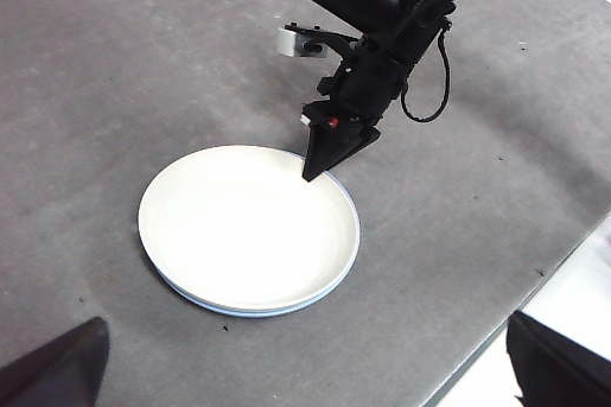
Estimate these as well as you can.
the white plate at (x=248, y=226) breadth = 209 millimeters
the white plate at (x=248, y=226) distance to camera = 527 millimeters
